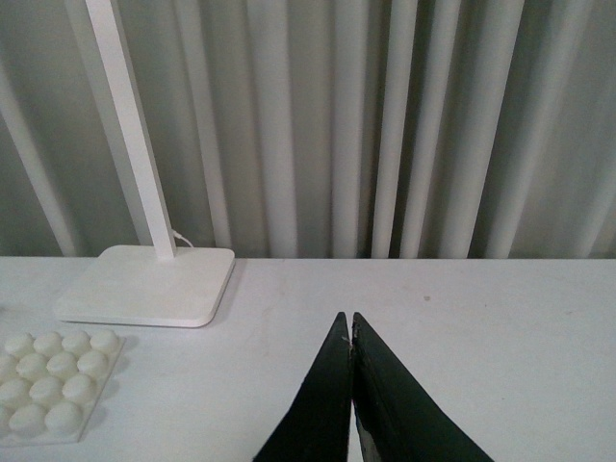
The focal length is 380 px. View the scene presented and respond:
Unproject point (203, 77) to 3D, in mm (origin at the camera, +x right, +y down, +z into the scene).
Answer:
(-139, -210, 505)

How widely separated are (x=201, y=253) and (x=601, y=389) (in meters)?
0.527

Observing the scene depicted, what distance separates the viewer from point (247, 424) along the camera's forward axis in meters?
0.361

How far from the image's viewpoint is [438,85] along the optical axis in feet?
1.584

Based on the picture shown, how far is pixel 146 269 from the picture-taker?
1.836ft

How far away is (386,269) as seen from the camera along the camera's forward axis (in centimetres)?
59.1

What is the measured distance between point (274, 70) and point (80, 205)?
15.51 inches

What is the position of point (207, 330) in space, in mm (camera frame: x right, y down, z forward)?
(-124, 117, 470)

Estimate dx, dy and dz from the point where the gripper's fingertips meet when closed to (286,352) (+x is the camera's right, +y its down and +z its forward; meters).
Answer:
(-0.033, 0.112, 0.339)

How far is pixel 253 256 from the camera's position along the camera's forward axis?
0.677 meters

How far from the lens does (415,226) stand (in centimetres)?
59.1

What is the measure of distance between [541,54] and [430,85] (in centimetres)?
13.8

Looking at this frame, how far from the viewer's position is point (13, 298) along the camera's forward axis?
0.528m

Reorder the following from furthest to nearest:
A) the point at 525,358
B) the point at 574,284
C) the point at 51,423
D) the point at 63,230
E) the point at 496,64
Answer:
the point at 63,230
the point at 574,284
the point at 496,64
the point at 525,358
the point at 51,423

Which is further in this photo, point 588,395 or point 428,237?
point 428,237

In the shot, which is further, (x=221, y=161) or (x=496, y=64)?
(x=221, y=161)

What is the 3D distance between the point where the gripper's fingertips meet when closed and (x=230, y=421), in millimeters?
318

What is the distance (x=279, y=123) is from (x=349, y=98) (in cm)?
10.1

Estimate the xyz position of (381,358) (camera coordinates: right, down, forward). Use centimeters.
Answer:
(1.5, 2.6, 8.0)

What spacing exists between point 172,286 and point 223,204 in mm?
152

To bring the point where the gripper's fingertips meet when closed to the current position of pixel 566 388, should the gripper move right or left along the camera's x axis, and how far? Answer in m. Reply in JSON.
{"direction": "right", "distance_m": 0.260}

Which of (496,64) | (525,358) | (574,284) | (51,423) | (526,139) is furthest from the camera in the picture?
(574,284)

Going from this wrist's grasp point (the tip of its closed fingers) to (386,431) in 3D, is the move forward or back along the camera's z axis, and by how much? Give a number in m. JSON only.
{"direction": "back", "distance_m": 0.035}

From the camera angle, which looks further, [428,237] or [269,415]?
[428,237]

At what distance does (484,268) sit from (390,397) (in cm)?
57.8

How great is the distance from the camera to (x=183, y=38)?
19.11 inches

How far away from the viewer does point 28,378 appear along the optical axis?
383mm
